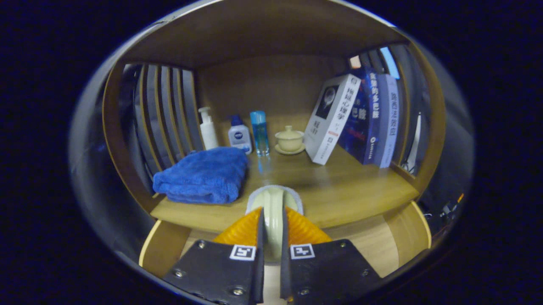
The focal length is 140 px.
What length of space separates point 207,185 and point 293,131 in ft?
0.905

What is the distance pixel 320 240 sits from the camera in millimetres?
78

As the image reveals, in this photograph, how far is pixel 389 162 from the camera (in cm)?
25.6

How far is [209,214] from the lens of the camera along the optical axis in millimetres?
191

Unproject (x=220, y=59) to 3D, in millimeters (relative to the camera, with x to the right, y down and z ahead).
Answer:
(-176, -367, 313)

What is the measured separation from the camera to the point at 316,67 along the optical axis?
0.356 metres

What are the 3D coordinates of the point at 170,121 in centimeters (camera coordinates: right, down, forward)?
(-26.1, -10.6, 26.6)

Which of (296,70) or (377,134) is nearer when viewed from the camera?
(377,134)

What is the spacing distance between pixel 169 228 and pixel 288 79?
0.564 metres

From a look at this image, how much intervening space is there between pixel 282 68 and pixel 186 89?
0.320m

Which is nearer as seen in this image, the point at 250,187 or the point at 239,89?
the point at 250,187

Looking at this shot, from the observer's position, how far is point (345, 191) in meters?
0.220

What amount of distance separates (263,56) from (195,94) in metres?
0.273

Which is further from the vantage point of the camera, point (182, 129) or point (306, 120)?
point (306, 120)

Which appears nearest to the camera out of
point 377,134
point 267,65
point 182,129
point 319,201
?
point 319,201

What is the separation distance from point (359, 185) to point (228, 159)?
26.3cm

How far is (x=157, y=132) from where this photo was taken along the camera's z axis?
0.224 m

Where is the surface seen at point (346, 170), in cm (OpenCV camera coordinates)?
(16.3, 3.1, 28.5)

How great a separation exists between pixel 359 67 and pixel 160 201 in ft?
1.821

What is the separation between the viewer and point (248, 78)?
0.377 meters

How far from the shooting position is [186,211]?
7.64 inches

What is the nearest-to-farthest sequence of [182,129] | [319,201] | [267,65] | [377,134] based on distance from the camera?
[319,201] < [377,134] < [182,129] < [267,65]

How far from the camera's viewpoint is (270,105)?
16.58 inches
